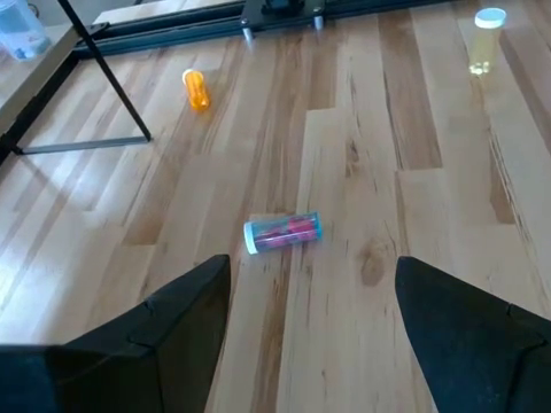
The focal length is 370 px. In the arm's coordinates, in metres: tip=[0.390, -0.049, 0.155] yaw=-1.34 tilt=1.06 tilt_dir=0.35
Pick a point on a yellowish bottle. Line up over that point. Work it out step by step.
Yellowish bottle: at (489, 21)
Spot straight below the gripper: (360, 407)
Offset right in the image ≈ 0.172 m
Offset up in the image ≈ 0.321 m
Image right, in the arm's axes = (cos(yaw), sin(yaw)) = (cos(-1.34), sin(-1.34)) = (0.229, -0.973)
Image up, in the arm's axes = (-sin(yaw), cos(yaw)) = (0.973, 0.229)
Move = offset right * image right + offset up * image up = 0.172 * (0.229, -0.973) + 0.321 * (0.973, 0.229) = (0.352, -0.094) m
New position = tip + move = (0.390, -0.049) + (0.352, -0.094) = (0.742, -0.143) m
Distance to move = sqrt(0.352^2 + (-0.094)^2) = 0.364 m
Lined up before the move (within 0.02 m)? 0.364 >= 0.02, so no
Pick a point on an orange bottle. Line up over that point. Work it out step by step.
Orange bottle: at (199, 99)
Spot straight below the gripper: (360, 407)
Offset right in the image ≈ -0.156 m
Offset up in the image ≈ 0.355 m
Image right, in the arm's axes = (cos(yaw), sin(yaw)) = (cos(-1.34), sin(-1.34)) = (0.229, -0.973)
Image up, in the arm's axes = (-sin(yaw), cos(yaw)) = (0.973, 0.229)
Move = offset right * image right + offset up * image up = -0.156 * (0.229, -0.973) + 0.355 * (0.973, 0.229) = (0.310, 0.233) m
New position = tip + move = (0.390, -0.049) + (0.310, 0.233) = (0.700, 0.184) m
Distance to move = sqrt(0.310^2 + 0.233^2) = 0.388 m
Lined up before the move (within 0.02 m)? 0.388 >= 0.02, so no
